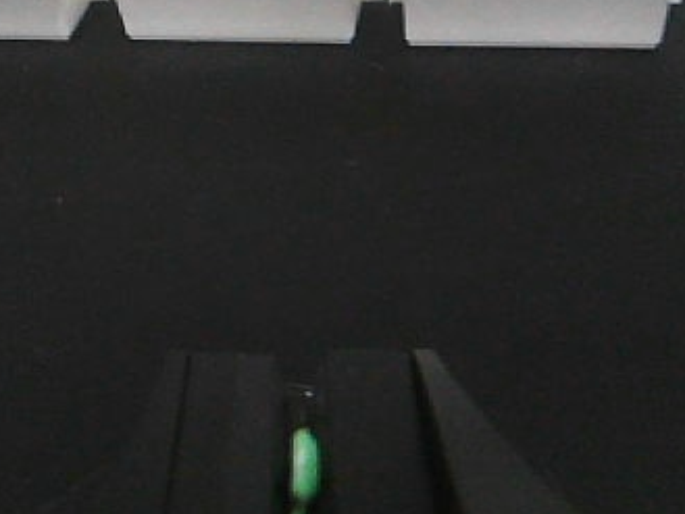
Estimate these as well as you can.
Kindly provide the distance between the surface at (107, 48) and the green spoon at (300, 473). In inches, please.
19.5 inches
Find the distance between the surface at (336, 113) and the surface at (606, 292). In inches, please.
6.4 inches
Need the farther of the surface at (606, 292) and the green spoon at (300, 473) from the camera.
The surface at (606, 292)
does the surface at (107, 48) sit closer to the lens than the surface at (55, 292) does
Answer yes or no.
No
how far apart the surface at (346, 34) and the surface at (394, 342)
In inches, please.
8.1 inches
